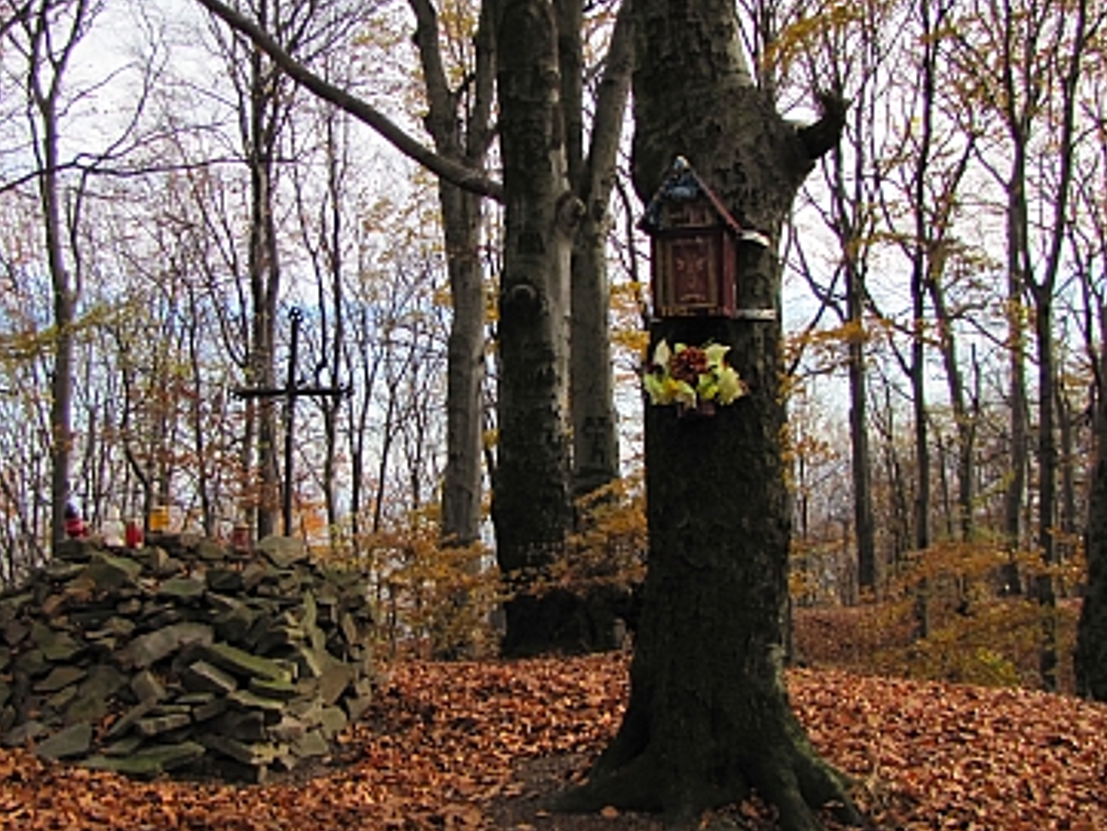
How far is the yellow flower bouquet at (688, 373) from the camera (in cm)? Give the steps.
Edges: (642, 386), (747, 386)
True size: about 37.4 cm
Size in pixels = 747 - 642 = 105 px
Focal length: about 1080 px
Distance from the camera = focal length * true size / size in pixels = 1080 * 37.4 / 105 = 384.7 cm
